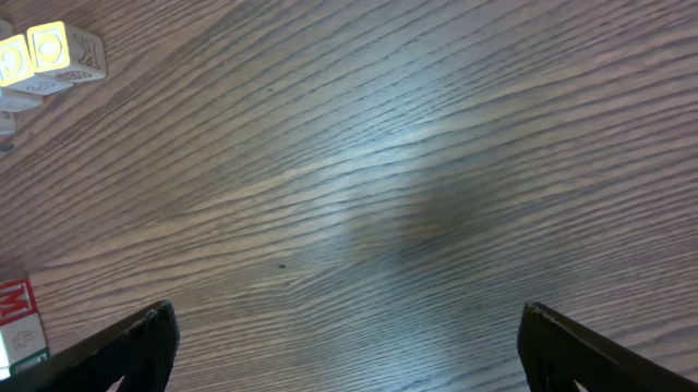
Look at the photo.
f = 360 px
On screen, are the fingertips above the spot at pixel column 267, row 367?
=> yes
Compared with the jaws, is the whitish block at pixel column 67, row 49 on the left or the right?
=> left
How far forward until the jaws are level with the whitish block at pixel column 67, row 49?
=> ~7.0 inches
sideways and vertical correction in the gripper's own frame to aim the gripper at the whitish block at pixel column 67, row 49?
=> 7.4 inches to the left, 2.5 inches up
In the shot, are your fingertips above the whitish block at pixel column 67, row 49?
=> no
